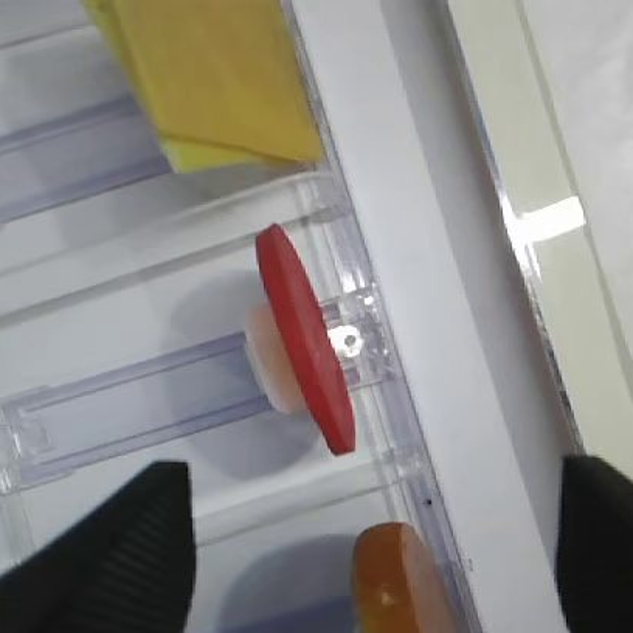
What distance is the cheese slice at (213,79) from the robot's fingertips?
18.3cm.
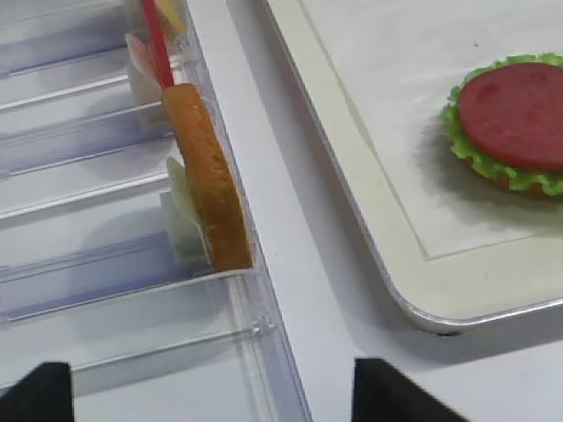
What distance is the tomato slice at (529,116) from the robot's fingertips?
29.2cm.
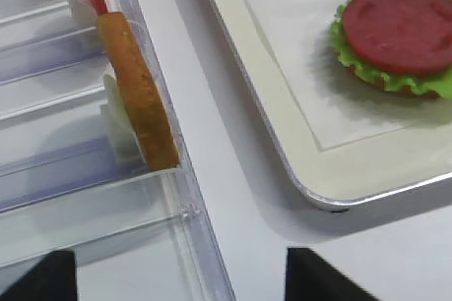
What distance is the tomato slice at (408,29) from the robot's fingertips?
28.3cm.
